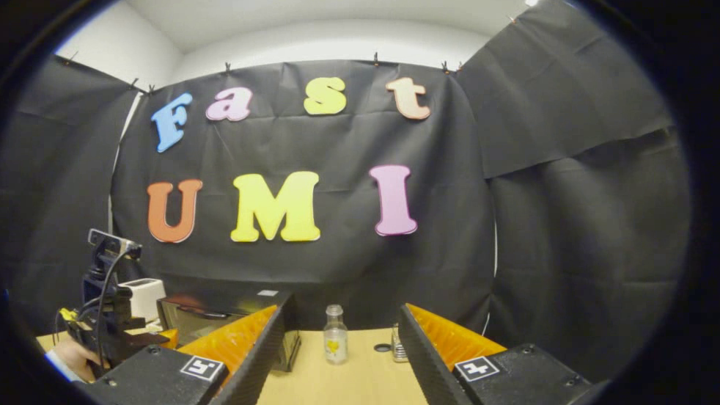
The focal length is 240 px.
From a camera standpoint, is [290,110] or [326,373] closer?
[326,373]

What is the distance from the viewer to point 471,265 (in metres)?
0.90

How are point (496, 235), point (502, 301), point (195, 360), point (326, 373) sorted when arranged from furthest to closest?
point (496, 235) > point (502, 301) > point (326, 373) > point (195, 360)

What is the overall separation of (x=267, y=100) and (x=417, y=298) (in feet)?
3.89

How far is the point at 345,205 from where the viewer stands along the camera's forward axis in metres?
0.90

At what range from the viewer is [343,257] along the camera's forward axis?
859 mm

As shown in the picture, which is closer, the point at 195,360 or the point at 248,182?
the point at 195,360

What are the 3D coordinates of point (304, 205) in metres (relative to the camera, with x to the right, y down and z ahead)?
(-0.211, 0.010, 0.885)

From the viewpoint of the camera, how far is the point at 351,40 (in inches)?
57.20

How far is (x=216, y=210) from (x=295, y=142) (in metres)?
0.46

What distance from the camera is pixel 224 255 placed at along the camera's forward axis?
77.9 centimetres

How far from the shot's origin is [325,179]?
92.0 cm

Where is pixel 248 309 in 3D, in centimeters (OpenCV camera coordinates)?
(-25.8, 28.3, 45.2)

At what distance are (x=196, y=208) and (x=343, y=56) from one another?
129.2cm

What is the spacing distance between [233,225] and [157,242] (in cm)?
38.3

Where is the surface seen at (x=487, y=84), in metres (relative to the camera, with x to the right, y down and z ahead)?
(0.628, -0.654, 0.881)

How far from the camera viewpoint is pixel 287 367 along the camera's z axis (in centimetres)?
40.5

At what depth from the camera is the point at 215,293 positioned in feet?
1.81

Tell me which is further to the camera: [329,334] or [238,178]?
[238,178]

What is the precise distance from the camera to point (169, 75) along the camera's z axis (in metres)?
1.06

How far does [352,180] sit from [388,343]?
2.224 feet

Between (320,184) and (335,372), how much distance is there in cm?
73.7

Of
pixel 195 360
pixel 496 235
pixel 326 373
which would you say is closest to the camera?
pixel 195 360
